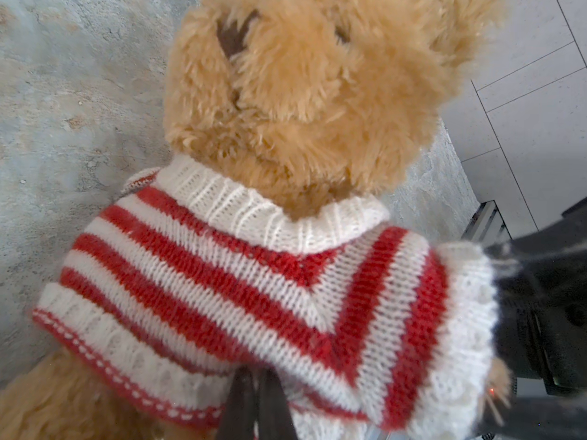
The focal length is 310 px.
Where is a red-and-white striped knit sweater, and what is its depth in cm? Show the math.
Location: (234, 292)
Opposite edges: (70, 249), (487, 375)
Apparent span = √((487 − 70)² + (375 − 249)²) = 436 px
True span ≈ 12.7 cm
Distance from the camera = focal length × true span ÷ apparent span = 310 × 12.7 ÷ 436 = 9.0 cm
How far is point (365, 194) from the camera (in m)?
0.104
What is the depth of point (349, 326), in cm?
8.3
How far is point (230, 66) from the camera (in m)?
0.098
